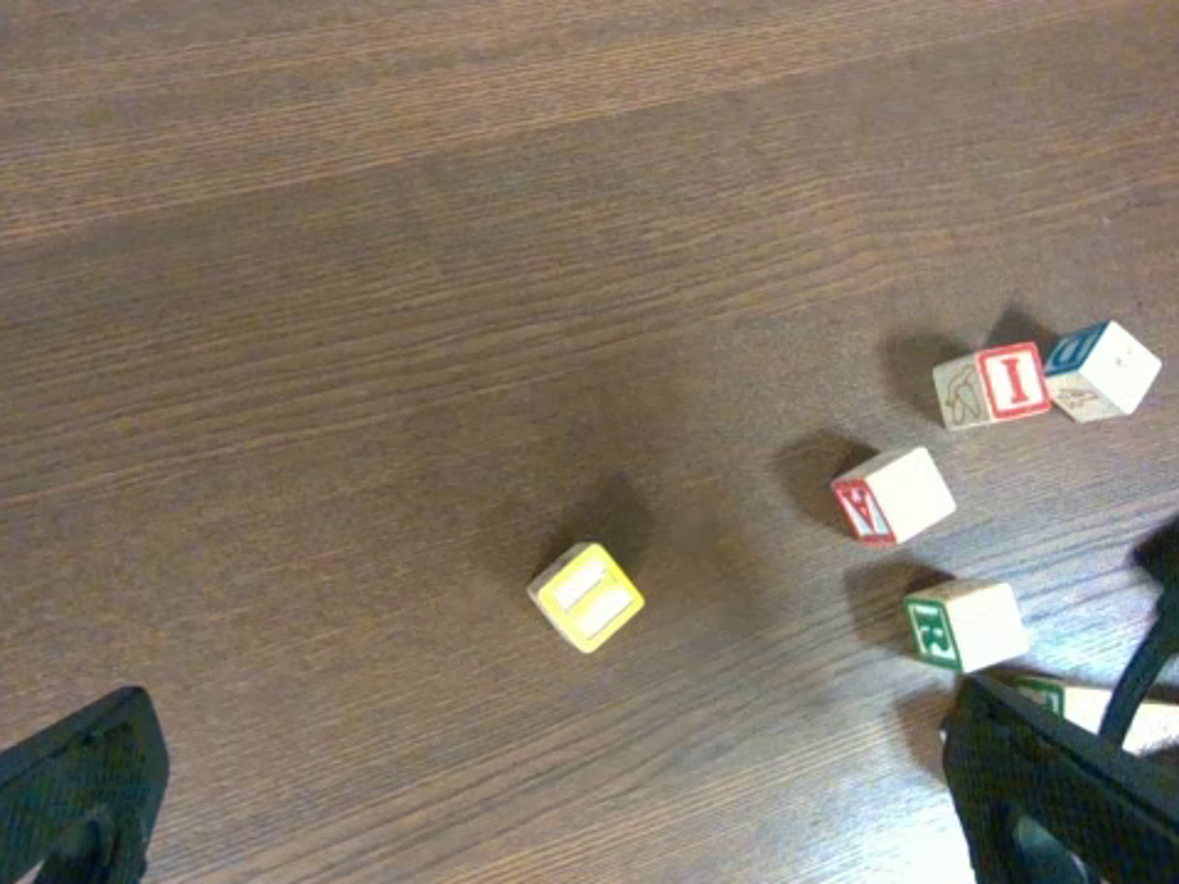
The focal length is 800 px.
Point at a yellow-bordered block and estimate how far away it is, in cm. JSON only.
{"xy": [584, 592], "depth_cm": 29.2}
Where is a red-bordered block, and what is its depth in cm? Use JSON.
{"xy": [1010, 365], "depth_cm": 33.4}
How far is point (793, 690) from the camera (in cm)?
33.4
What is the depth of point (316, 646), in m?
0.303
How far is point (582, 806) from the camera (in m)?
0.313
